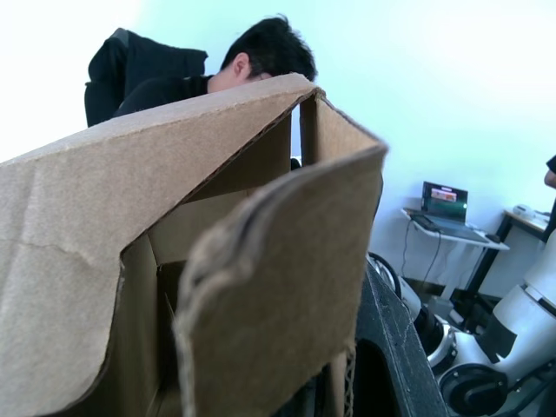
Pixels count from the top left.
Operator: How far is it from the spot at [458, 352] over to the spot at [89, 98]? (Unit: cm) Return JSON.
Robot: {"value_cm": 105.3}
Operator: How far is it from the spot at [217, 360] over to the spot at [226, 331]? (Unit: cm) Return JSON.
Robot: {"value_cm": 0.6}
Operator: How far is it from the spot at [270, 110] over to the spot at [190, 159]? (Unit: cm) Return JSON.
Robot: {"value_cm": 1.8}
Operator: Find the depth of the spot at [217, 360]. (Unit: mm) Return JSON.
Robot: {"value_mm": 70}
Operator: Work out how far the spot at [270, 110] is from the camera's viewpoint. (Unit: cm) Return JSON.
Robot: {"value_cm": 6.5}
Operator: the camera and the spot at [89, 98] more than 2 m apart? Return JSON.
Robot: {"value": false}
